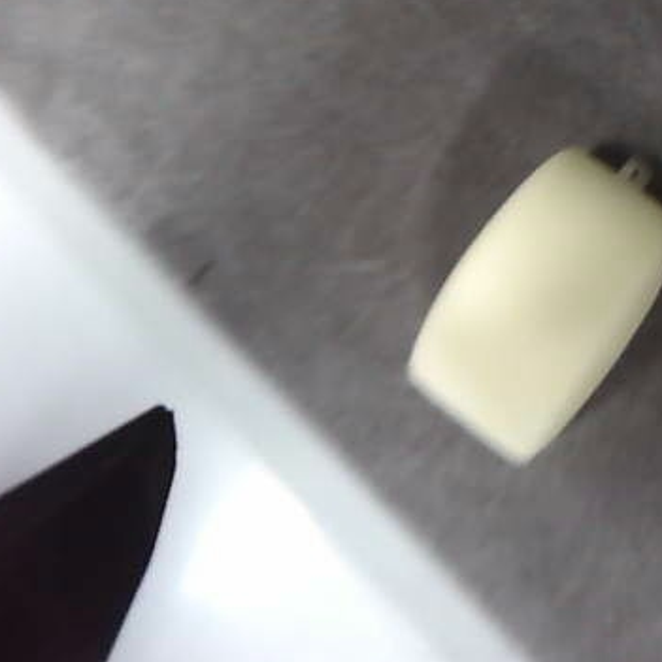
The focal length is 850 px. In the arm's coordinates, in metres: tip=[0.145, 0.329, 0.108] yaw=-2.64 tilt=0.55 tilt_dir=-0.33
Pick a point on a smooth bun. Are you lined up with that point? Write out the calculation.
Smooth bun: at (544, 300)
Going straight down, the gripper lands at: (532, 390)
Error right in the picture ~ 0.002 m
Error up in the picture ~ 0.017 m
Picture right, in the arm's axes = (cos(yaw), sin(yaw)) = (cos(-2.64), sin(-2.64)) = (-0.877, -0.481)
Picture up, in the arm's axes = (-sin(yaw), cos(yaw)) = (0.481, -0.877)
Move = error right * picture right + error up * picture up = 0.002 * (-0.877, -0.481) + 0.017 * (0.481, -0.877) = (0.006, -0.016) m
Goal = tip + move = (0.145, 0.329) + (0.006, -0.016) = (0.151, 0.313) m
Distance to move = sqrt(0.006**2 + (-0.016)**2) = 0.017 m
Lined up (within 0.02 m)? 0.017 < 0.02, so yes
